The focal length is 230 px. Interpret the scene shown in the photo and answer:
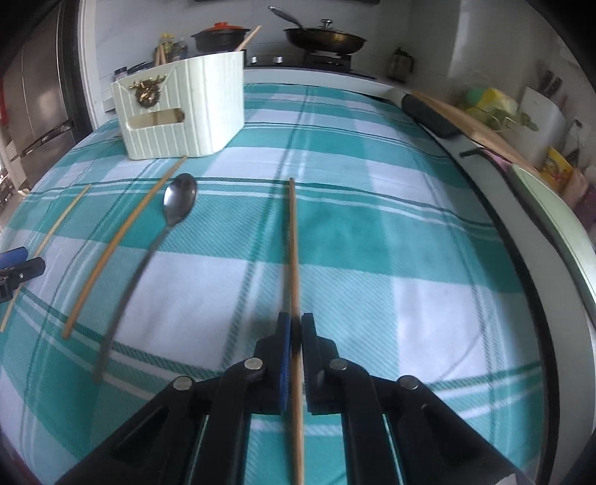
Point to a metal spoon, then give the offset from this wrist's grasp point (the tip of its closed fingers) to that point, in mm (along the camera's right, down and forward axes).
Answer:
(178, 201), offset (-97, -83, 40)

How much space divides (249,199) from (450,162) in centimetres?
34.3

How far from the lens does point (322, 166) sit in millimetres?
236

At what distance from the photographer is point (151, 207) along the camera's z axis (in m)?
0.183

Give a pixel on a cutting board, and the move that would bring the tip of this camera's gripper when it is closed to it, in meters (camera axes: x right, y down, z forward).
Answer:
[469,123], offset (0.284, -0.254, 0.110)

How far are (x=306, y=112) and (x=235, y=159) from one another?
219mm

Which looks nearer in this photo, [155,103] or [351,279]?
[351,279]

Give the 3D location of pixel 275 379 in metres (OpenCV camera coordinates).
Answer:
(-0.006, 0.041, 0.070)

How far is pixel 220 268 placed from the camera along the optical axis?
0.148 meters

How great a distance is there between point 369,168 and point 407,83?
98.3 centimetres

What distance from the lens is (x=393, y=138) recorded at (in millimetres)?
321

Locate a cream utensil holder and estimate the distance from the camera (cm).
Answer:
[183,111], 19.2 cm

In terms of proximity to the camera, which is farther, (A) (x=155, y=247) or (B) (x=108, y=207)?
(B) (x=108, y=207)

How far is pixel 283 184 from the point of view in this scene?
0.689ft

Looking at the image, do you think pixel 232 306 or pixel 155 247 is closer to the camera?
pixel 232 306

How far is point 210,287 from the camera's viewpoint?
0.457ft

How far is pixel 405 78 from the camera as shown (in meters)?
0.740

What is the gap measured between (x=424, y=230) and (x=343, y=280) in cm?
10.3

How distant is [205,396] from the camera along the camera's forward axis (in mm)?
62

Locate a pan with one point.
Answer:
[324,37]

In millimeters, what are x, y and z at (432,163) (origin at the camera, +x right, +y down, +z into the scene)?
(211, -144, 282)
